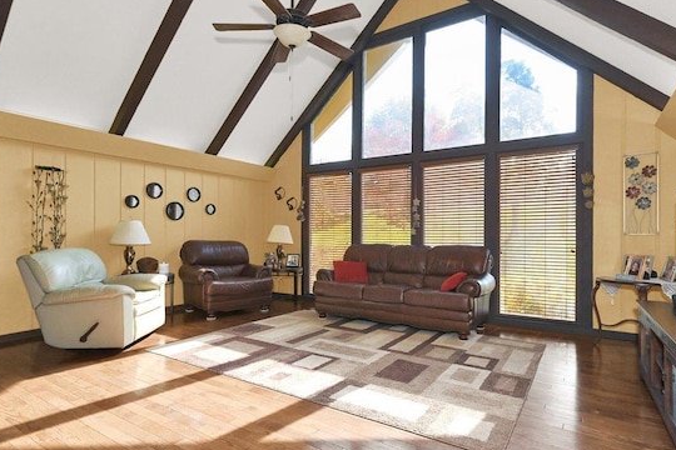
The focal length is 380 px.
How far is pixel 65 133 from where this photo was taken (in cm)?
476

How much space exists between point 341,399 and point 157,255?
14.2ft

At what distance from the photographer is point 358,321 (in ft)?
16.4

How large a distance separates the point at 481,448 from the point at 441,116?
4.73m

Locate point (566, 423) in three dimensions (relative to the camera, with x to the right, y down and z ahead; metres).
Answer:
(1.43, 1.24, 2.22)

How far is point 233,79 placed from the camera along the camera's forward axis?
18.8ft

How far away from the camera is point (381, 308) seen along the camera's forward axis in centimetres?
465

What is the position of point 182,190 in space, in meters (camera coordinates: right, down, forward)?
(-2.48, -0.54, 6.27)

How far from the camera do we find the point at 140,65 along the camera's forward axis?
15.7 ft

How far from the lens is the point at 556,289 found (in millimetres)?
4596

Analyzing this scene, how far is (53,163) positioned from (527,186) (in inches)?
234

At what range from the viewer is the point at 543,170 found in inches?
187

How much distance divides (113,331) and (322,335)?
6.75 ft

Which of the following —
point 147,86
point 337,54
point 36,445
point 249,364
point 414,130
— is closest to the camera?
point 36,445

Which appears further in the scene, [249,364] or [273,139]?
[273,139]

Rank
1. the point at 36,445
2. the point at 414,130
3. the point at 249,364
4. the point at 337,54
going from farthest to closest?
1. the point at 414,130
2. the point at 337,54
3. the point at 249,364
4. the point at 36,445

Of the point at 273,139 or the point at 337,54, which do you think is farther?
the point at 273,139

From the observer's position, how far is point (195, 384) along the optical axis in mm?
2973

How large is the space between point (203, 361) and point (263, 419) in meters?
1.33

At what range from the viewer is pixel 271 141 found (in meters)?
7.18

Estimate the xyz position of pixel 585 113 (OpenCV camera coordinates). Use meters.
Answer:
(3.01, -1.36, 4.47)

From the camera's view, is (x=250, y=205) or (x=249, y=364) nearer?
(x=249, y=364)

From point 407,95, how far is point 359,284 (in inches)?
124
